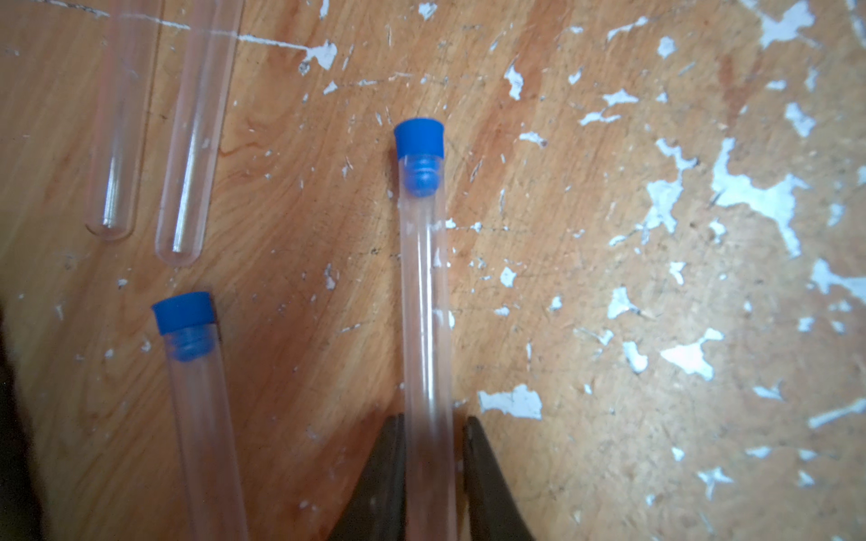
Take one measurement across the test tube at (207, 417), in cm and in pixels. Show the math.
Real size ≈ 2.0 cm
Endpoints: (176, 423), (229, 414)
Size in the image = √((229 - 176)² + (423 - 414)²) = 54 px
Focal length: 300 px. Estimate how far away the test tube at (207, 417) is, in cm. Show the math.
Distance from the camera = focal length · real size / size in the image = 300 · 2.0 / 54 = 11.1 cm
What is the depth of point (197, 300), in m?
0.108
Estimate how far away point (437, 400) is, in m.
0.094
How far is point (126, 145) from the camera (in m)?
0.131
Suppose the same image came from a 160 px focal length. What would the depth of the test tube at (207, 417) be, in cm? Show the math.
Distance from the camera = focal length · real size / size in the image = 160 · 2.0 / 54 = 5.9 cm
